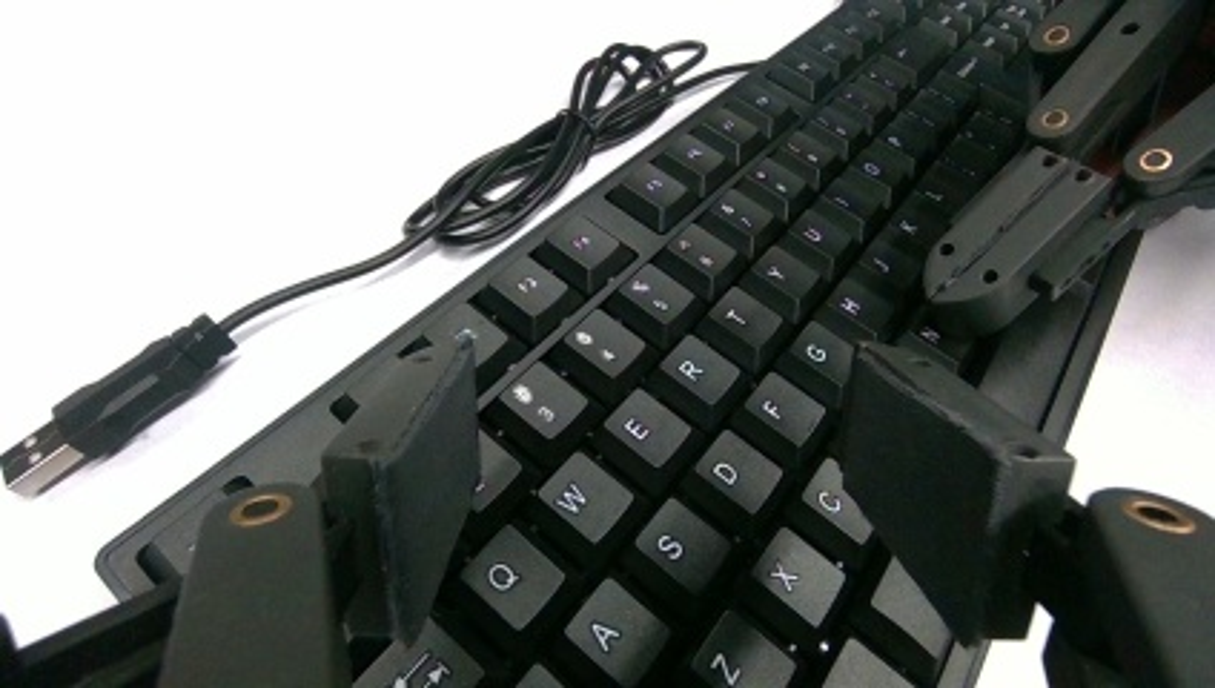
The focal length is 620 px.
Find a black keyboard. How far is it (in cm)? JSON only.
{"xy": [671, 563], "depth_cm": 11.0}
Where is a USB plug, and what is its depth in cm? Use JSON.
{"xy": [116, 405], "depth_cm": 12.5}
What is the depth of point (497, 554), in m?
0.107
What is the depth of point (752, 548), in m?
0.118
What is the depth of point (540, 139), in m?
0.191
